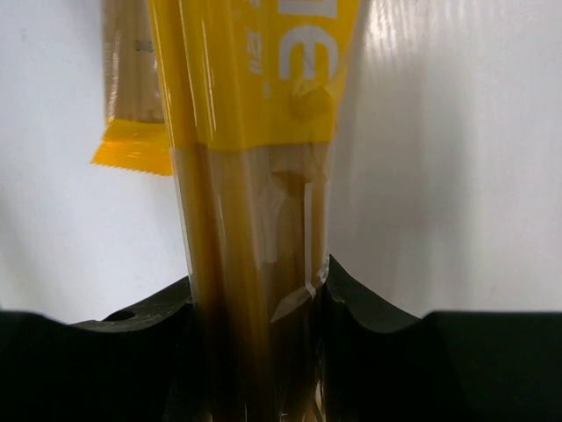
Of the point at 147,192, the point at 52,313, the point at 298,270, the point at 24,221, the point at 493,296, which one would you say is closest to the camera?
the point at 298,270

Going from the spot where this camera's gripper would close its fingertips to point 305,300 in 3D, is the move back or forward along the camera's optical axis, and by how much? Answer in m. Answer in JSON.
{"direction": "back", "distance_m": 0.054}

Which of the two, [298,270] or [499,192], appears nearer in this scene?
[298,270]

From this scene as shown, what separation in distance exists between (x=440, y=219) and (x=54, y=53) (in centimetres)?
19.1

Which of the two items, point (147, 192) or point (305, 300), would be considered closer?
point (305, 300)

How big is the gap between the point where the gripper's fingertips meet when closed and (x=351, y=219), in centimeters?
3.7

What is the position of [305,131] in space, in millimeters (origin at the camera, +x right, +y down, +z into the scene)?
(4, -20, 89)

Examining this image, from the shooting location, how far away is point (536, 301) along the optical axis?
147 mm

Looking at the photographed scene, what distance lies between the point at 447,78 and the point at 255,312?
109 millimetres

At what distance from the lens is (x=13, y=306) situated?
0.23m

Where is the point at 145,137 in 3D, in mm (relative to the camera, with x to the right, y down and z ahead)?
(-59, -29, 142)

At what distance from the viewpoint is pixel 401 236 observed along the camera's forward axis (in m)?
0.15

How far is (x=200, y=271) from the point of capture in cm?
7.9

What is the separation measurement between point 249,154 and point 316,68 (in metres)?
0.03

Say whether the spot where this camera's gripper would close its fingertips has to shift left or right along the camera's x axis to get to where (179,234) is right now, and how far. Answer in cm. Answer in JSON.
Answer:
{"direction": "left", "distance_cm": 5.1}

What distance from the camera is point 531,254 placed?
0.14 meters

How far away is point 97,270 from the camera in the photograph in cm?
20.1

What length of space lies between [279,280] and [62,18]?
0.518ft

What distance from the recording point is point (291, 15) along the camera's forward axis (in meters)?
0.08

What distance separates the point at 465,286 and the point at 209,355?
11.9 centimetres

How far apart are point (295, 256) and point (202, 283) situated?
0.083 ft

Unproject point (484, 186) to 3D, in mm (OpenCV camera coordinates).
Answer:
(78, -9, 137)

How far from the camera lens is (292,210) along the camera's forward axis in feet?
0.29

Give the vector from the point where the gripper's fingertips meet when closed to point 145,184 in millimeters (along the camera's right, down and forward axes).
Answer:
(-66, -31, 24)

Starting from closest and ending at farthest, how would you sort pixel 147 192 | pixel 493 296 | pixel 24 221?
1. pixel 493 296
2. pixel 147 192
3. pixel 24 221

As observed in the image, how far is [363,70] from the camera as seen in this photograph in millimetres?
133

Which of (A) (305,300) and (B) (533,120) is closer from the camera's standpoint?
(A) (305,300)
